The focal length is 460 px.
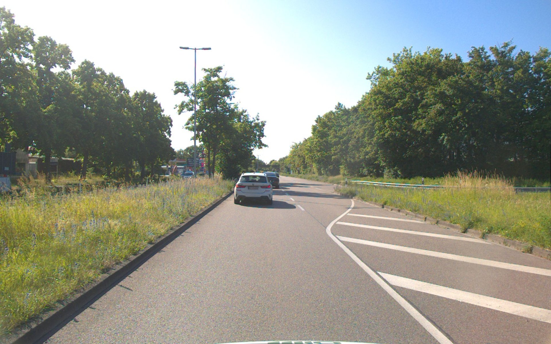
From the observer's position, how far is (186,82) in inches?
1745

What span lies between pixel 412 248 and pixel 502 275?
2.46 m

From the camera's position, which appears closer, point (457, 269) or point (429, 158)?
point (457, 269)

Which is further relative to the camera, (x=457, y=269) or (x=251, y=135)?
(x=251, y=135)

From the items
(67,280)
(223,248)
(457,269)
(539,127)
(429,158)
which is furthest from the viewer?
(429,158)

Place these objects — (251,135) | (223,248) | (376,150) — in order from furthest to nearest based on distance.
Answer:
(251,135)
(376,150)
(223,248)

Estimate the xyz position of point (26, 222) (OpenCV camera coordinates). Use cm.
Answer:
(-425, 86, 778)

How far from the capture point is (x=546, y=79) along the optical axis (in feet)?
131

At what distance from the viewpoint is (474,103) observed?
41.7 metres

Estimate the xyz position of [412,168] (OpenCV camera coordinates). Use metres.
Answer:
(14.62, -0.10, 51.04)

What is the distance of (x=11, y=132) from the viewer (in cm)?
4121

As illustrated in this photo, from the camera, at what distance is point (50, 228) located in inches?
327

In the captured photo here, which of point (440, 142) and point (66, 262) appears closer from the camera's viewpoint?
point (66, 262)

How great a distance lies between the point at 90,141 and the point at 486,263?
170 feet

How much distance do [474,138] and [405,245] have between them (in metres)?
35.4

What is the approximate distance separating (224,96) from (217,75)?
2.16 m

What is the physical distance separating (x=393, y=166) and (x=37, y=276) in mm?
52186

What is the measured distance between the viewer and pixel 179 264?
7646 millimetres

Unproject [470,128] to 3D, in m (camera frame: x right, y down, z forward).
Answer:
(17.55, -3.56, 42.61)

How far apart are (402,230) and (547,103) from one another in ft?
109

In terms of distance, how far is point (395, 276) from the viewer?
6898 mm

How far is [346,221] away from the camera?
14.6 metres

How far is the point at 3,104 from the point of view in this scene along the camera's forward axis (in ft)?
122
